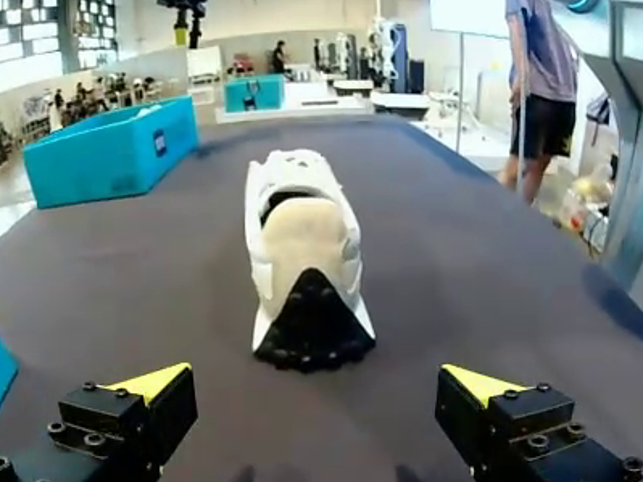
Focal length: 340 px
For this photo, is pixel (211, 357) or the shoe at (305, 252) closer to the camera?
[1] pixel (211, 357) [2] the shoe at (305, 252)
Answer:
2
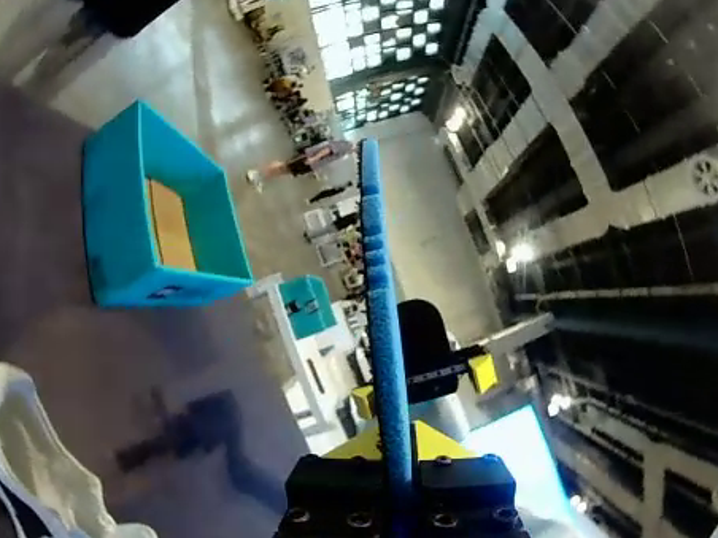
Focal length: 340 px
For this photo, is pixel (178, 273) or the insole at (385, 337) closer to the camera?
[1] the insole at (385, 337) [2] pixel (178, 273)
Answer:
1
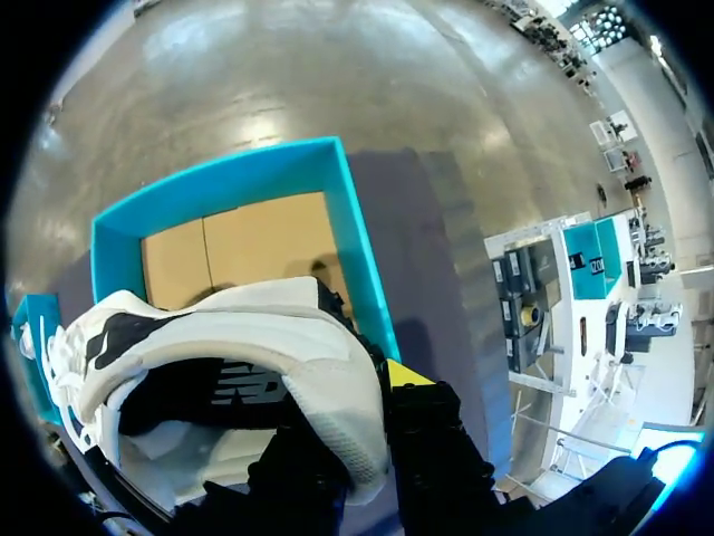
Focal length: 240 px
For this photo, is pixel (271, 258) or pixel (353, 168) closer to the camera?
[1] pixel (271, 258) [2] pixel (353, 168)
Answer:
1
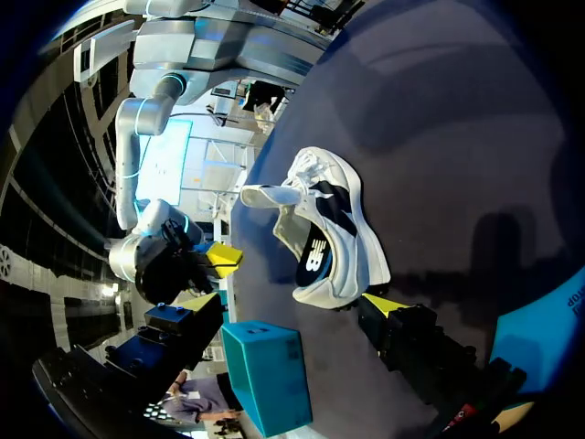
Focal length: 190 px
For this photo, is pixel (231, 102) or pixel (238, 160) closer to the camera?
[1] pixel (238, 160) [2] pixel (231, 102)
Answer:
2
